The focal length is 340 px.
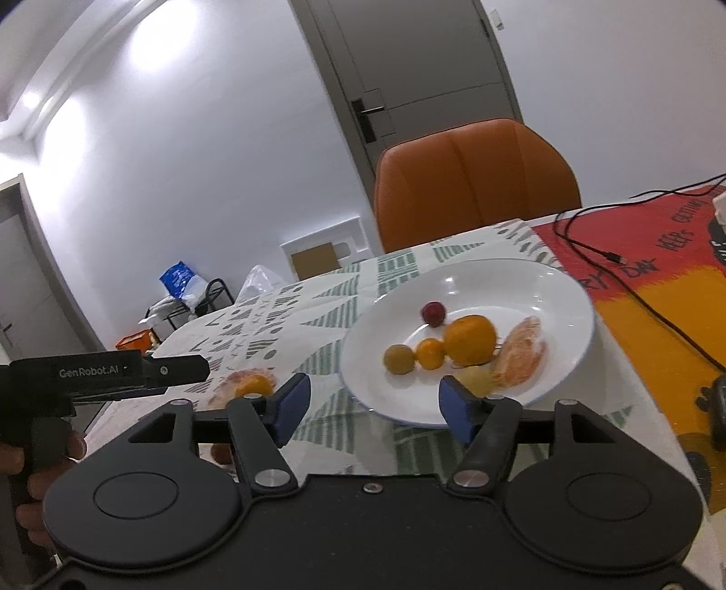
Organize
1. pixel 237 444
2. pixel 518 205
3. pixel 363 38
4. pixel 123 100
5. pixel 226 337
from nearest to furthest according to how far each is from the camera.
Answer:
pixel 237 444 → pixel 226 337 → pixel 518 205 → pixel 363 38 → pixel 123 100

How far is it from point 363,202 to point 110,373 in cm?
164.2

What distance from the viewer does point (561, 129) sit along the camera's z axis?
1.08 metres

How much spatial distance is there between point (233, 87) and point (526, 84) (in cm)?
145.2

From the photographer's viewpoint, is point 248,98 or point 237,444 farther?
point 248,98

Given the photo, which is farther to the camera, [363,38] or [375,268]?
[363,38]

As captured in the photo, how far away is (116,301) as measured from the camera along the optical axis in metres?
2.07

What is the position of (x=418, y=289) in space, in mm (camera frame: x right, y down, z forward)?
(46, -11, 340)

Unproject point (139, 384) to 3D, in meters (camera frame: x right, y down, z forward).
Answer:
(-0.133, 0.048, 0.155)

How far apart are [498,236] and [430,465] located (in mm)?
356

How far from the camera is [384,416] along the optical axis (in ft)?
0.65

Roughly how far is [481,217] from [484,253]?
0.37 m

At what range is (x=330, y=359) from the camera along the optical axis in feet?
1.09

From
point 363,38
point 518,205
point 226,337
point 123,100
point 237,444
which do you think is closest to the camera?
point 237,444

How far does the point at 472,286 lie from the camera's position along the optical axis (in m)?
0.33

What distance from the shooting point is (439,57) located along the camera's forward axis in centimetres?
130.8

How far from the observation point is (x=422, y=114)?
145.6 cm

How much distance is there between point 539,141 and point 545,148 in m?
0.02

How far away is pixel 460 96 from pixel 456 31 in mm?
360

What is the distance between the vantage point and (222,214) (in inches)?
69.16

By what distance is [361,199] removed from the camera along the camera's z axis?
5.517 ft

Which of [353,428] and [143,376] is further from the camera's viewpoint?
[353,428]

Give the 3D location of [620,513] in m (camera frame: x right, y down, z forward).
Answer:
(0.042, 0.037, 0.037)
